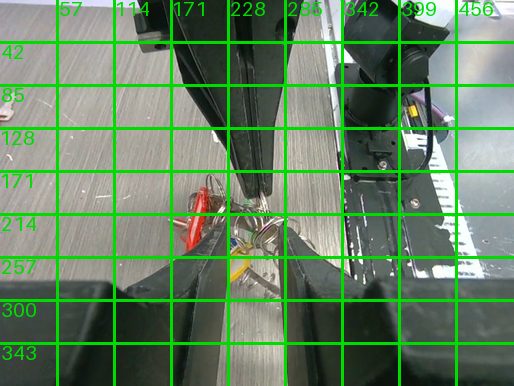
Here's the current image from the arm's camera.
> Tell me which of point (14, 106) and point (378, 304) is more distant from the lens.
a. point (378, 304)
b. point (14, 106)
b
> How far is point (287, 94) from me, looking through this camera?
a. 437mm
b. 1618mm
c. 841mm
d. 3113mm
a
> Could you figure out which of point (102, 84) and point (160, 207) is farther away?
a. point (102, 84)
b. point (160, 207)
a
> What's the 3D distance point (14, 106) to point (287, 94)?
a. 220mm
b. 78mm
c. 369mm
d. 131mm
c
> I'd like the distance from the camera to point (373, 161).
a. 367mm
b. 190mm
a
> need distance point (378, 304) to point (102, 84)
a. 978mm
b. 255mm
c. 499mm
c
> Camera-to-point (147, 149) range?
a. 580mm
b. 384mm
b
